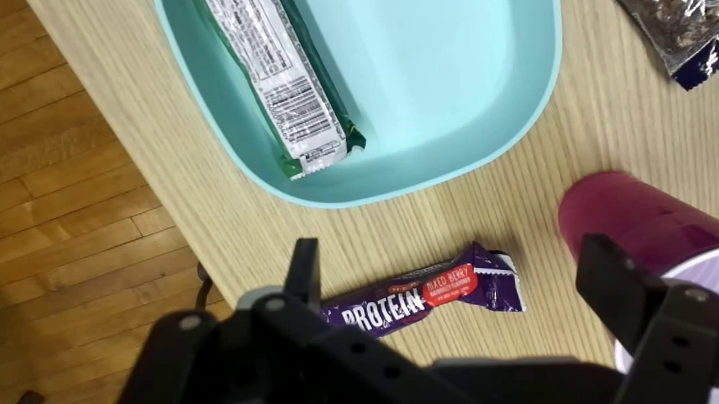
**Can you tell how far the surface at (304,12) is from the camera? Report lengths in inches. Reply in plain English.**
From the viewpoint of this photo, the surface at (304,12) is 10.1 inches away.

**closer one? the surface at (563,345) / the surface at (582,376)
Reply in plain English.**
Out of the surface at (563,345) and the surface at (582,376), closest to the camera is the surface at (582,376).

**Tell me how far into the scene the surface at (219,99) sits, measured from the camera. Report lengths in inches. Reply in plain English.**
The surface at (219,99) lies at roughly 10.1 inches from the camera.

**Report the depth value at the surface at (76,270). Report lengths in inches. Reply in plain English.**
The surface at (76,270) sits 47.7 inches from the camera.

**Find the depth of the surface at (464,137). Report lengths in inches. Reply in plain English.**
Measured from the camera, the surface at (464,137) is 11.1 inches away.

